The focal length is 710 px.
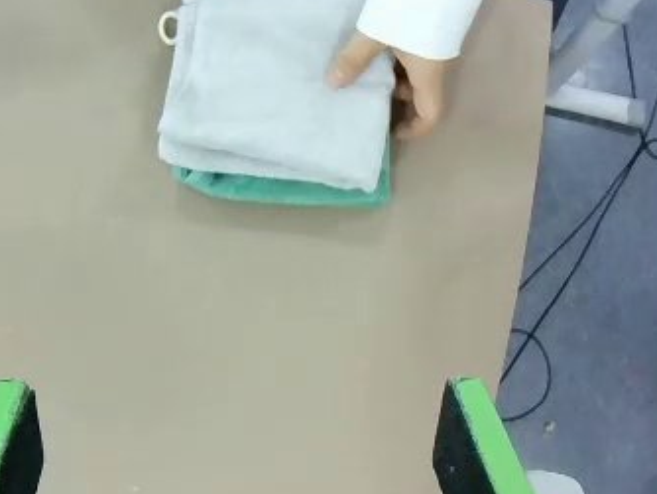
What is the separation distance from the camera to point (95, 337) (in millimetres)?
575

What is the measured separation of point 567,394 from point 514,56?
3.418 ft

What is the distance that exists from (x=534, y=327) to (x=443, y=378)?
3.175 feet

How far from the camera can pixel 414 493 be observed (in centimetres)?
56.7

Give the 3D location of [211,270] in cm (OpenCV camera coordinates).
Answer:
(-9.6, 2.0, 58.3)

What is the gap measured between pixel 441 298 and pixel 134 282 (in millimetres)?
255

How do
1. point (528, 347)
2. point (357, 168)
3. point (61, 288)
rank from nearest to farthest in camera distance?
1. point (357, 168)
2. point (61, 288)
3. point (528, 347)

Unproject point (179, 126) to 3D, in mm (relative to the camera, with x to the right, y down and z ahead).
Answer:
(-113, -92, 537)

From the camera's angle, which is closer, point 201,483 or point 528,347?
point 201,483

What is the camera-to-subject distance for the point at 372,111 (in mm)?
542

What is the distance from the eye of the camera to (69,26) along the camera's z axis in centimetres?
60.5

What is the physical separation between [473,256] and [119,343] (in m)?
0.303

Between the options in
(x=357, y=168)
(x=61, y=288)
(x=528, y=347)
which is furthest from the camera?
(x=528, y=347)

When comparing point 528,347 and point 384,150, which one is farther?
point 528,347

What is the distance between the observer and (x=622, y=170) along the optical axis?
151.9cm

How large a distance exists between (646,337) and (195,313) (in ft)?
4.032

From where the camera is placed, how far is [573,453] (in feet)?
4.769

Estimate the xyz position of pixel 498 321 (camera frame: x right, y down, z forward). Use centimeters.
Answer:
(14.3, 6.2, 58.5)

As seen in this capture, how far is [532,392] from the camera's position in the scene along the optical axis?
4.805 feet

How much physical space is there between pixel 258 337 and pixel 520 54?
0.338 m

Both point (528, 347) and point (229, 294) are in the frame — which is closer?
point (229, 294)

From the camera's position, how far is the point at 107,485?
562 millimetres

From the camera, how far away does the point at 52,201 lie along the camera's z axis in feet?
1.924
